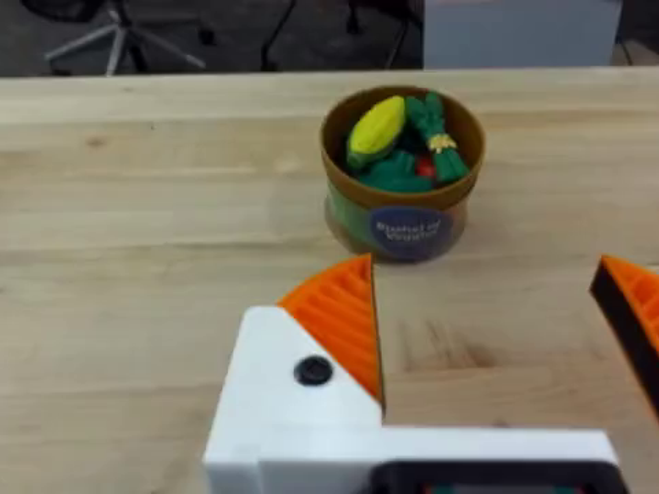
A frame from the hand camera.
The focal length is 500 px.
Input: Estimate how far from the lens pixel (434, 310) is.
a. 33.2 inches b. 22.4 inches c. 15.1 inches
Output: c. 15.1 inches
Input: Quick one: depth of pixel (154, 384)?
a. 8.8 inches b. 14.4 inches
Output: b. 14.4 inches
Input: Is pixel (202, 228) farther from the camera than pixel (128, 45)?
a. Yes b. No
Output: b. No
Input: Which one is closer to the lens, pixel (187, 339) or pixel (197, 166), in this image?
a. pixel (197, 166) b. pixel (187, 339)
Output: b. pixel (187, 339)
Input: In this picture, how far from the camera is pixel (105, 262)?
a. 8.7 inches b. 16.5 inches c. 4.6 inches d. 31.3 inches
Output: b. 16.5 inches
Input: Estimate, in the real 3D scene, the distance from pixel (128, 45) to pixel (202, 228).
a. 8.2 inches b. 16.3 inches c. 32.4 inches d. 64.4 inches
Output: d. 64.4 inches
